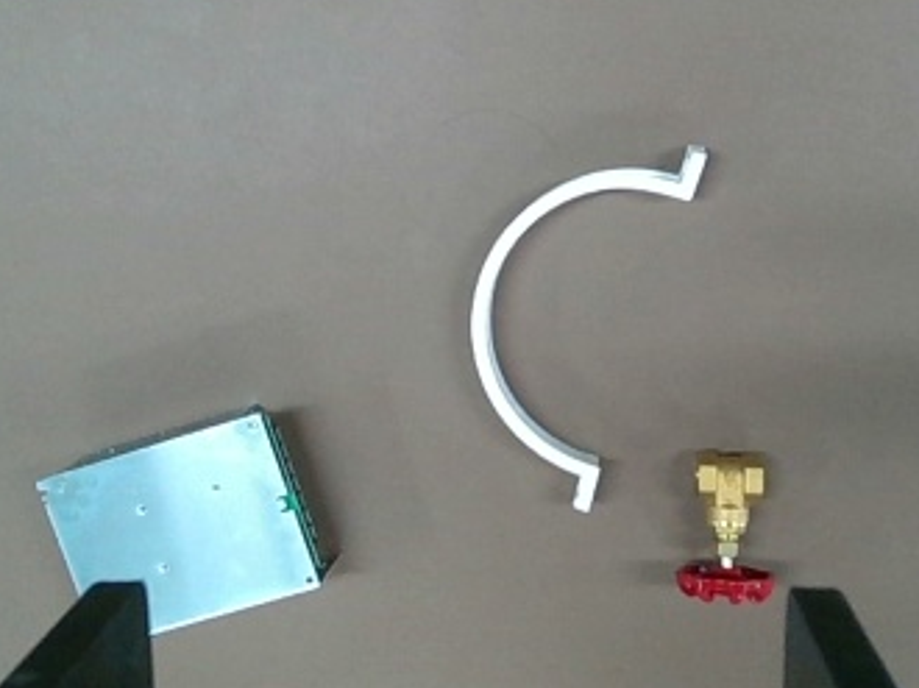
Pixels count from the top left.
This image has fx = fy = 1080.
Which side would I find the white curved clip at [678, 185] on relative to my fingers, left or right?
right
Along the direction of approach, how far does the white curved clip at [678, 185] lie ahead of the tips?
38.6 cm
